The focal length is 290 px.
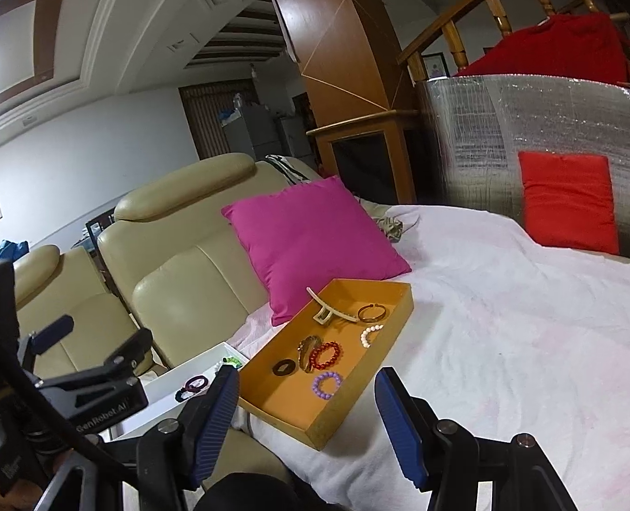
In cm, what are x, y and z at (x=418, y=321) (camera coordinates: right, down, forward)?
(21.0, 12.8, 53.7)

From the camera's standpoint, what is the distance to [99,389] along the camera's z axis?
0.377 feet

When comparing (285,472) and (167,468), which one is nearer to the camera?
(167,468)

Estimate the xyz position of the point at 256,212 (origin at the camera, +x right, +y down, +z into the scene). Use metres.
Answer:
(-0.155, -0.117, 0.747)

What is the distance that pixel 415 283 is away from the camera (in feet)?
2.23

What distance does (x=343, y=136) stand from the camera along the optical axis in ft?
3.80

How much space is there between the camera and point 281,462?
1.304 ft

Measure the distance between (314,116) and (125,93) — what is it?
3706 millimetres

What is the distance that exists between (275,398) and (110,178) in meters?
3.99

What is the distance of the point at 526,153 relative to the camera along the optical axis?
84.0cm

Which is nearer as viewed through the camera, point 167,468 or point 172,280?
point 167,468

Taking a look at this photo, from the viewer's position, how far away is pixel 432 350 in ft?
1.49

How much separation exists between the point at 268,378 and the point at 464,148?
1.15 m

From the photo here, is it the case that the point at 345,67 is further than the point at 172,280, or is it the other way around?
the point at 345,67

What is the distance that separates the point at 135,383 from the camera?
0.13 meters

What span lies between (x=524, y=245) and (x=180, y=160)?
14.179 ft

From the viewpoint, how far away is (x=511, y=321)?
17.69 inches

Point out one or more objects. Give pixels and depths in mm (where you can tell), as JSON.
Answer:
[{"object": "purple bracelet", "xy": [326, 384]}, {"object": "gold bangle", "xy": [372, 312]}, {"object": "red bead bracelet", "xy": [326, 355]}, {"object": "orange tray", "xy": [389, 338], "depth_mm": 486}, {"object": "red cushion", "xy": [567, 201]}]
